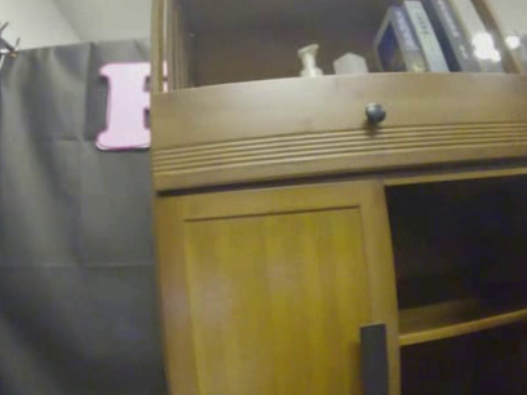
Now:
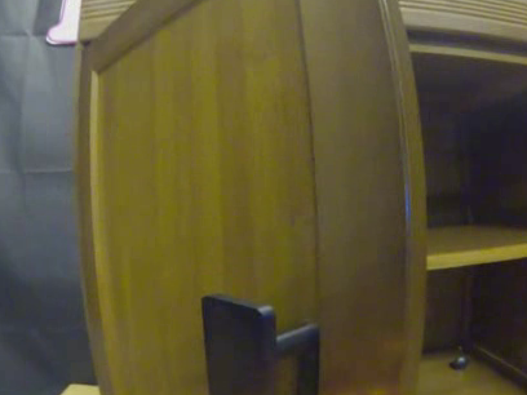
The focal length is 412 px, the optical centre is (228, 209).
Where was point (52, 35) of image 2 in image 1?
[101, 140]
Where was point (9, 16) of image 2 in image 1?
[61, 119]
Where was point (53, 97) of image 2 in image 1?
[107, 200]
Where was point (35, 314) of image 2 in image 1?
[98, 384]
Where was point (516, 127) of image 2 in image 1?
[494, 215]
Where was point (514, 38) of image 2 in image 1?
[478, 159]
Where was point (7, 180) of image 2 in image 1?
[71, 270]
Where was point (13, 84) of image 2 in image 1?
[71, 185]
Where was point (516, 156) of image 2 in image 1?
[496, 239]
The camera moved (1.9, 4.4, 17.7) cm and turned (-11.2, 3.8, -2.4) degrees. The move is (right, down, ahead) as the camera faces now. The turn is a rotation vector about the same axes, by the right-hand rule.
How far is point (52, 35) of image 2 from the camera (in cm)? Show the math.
Same point in image 1: (101, 140)
Lens distortion: too large to triangulate
Depth by eye: about 98.1 cm
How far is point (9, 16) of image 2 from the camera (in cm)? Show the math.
Same point in image 1: (61, 119)
Lens distortion: too large to triangulate
Depth by eye: about 95.1 cm
